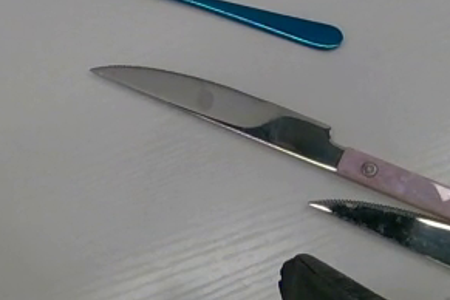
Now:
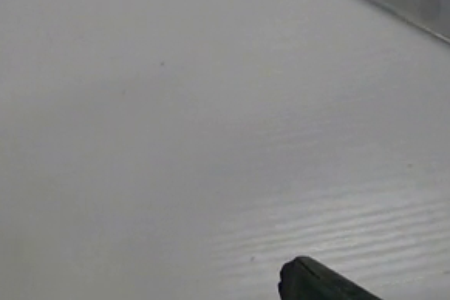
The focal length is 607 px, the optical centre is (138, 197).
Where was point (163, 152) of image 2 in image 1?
out of view
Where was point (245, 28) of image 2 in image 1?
[49, 136]
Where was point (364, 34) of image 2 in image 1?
[154, 129]
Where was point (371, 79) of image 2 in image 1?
[168, 169]
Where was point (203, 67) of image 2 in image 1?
[16, 177]
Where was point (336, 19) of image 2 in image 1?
[128, 118]
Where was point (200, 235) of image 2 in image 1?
out of view
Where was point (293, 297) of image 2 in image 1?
on the gripper
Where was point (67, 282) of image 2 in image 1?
out of view
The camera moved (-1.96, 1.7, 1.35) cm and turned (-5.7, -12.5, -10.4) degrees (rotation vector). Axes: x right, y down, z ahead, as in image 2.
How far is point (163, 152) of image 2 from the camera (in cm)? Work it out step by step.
Match in image 1: out of view, so can't triangulate
Depth by eye ≈ 28.1 cm
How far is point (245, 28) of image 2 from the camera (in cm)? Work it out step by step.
Match in image 1: (49, 136)
Lens distortion: small
Without the rotation = (49, 136) rotated by (5.7, 12.5, 10.4) degrees = (199, 72)
Parallax in x = 199 − 245 = -46 px
Pixels from centre = 199 − 138 = 61 px
Depth = (focal length × move right − pixels from centre × move ahead) / parallax = (607 × (-1.96) − 61 × 1.35) / (-46) = (-1189.72 − 82.35) / (-46) = -1272.07 / (-46) = 27.7 cm
